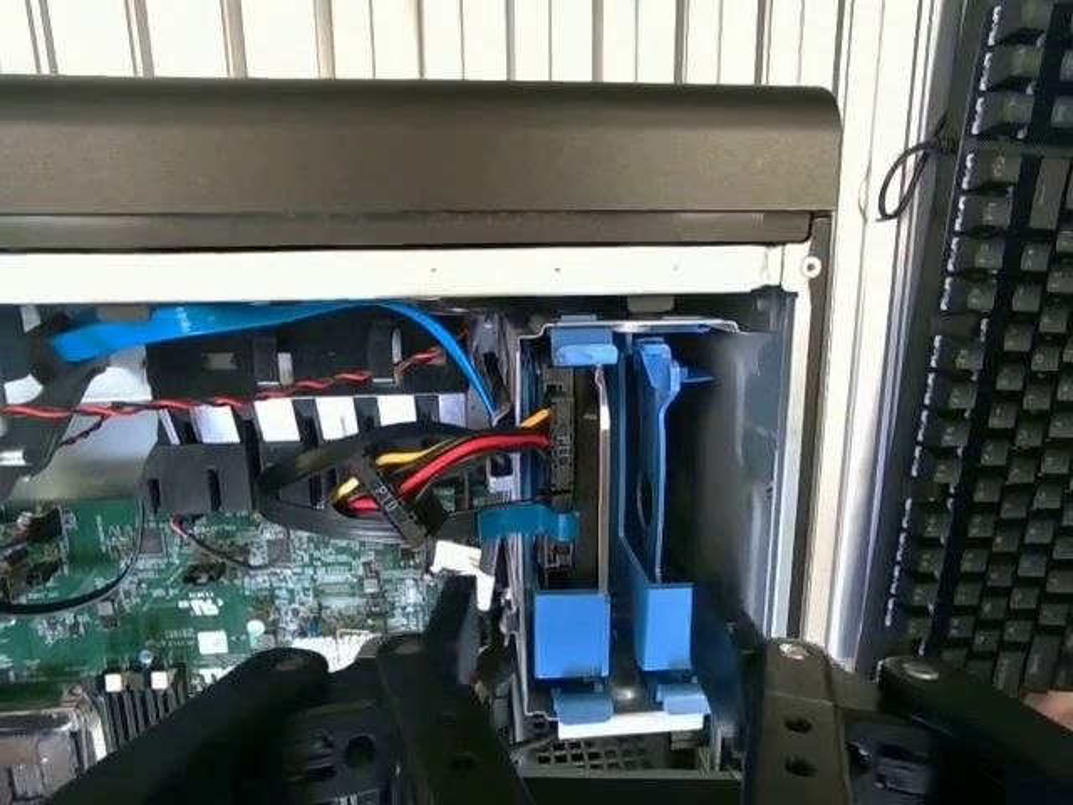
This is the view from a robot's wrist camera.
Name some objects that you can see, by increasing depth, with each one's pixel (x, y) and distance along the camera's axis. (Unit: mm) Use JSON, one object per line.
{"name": "blue SATA cable", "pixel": [94, 339], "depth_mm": 163}
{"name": "open computer case", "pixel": [280, 363], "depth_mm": 213}
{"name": "green circuit board", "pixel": [171, 609], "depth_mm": 320}
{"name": "black keyboard", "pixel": [976, 549], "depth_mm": 338}

